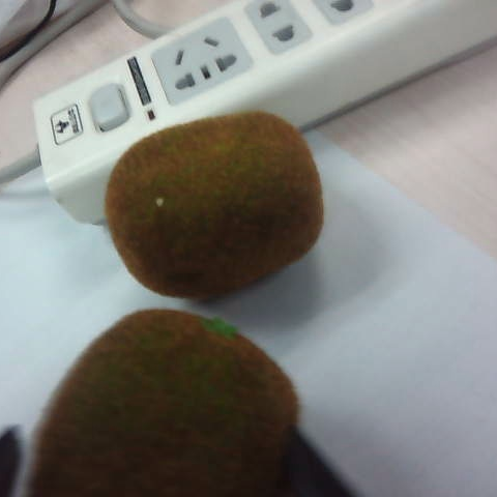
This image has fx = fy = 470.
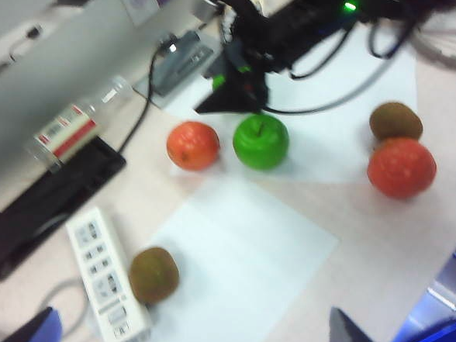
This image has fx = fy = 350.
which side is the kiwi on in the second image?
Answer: Left
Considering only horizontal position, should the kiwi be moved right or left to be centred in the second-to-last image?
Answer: Right
